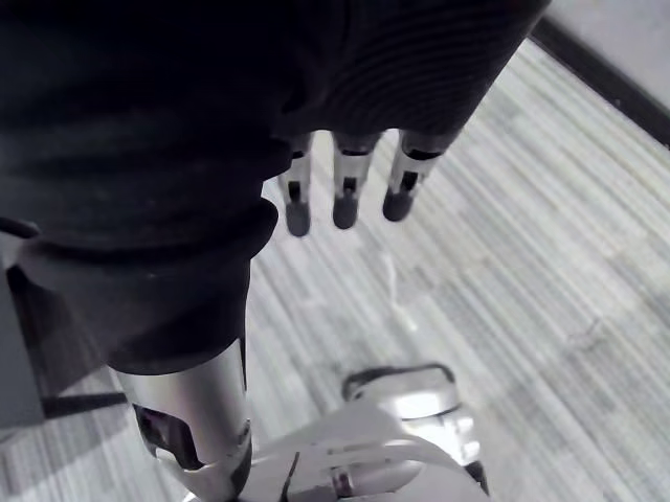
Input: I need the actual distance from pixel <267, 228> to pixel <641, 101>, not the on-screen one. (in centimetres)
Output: approximately 81.1 cm
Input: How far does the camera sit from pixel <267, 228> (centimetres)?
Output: approximately 6.6 cm
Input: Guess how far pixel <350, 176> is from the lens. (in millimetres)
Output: approximately 159 mm
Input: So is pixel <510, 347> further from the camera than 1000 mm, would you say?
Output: no
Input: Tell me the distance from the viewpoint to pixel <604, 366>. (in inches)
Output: approximately 19.2 in
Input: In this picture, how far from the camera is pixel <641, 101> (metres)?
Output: approximately 0.558 m
